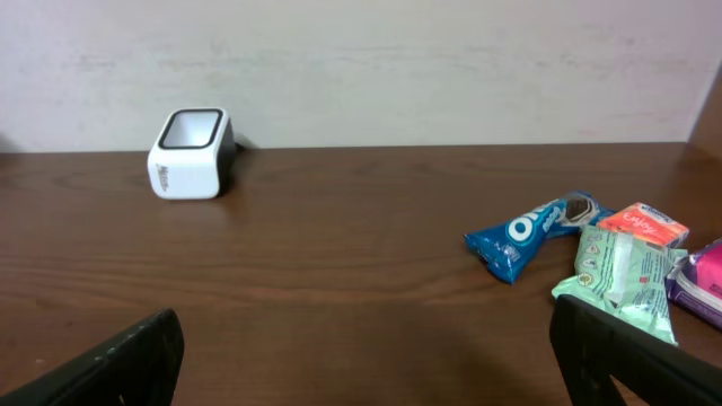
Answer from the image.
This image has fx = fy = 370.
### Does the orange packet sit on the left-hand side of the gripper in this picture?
No

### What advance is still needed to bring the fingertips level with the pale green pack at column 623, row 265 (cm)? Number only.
18.3

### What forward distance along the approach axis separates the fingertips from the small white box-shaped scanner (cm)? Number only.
36.2

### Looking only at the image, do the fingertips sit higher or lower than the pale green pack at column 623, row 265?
Lower

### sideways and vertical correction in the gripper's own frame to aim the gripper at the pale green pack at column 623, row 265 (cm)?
22.0 right; 10.3 down

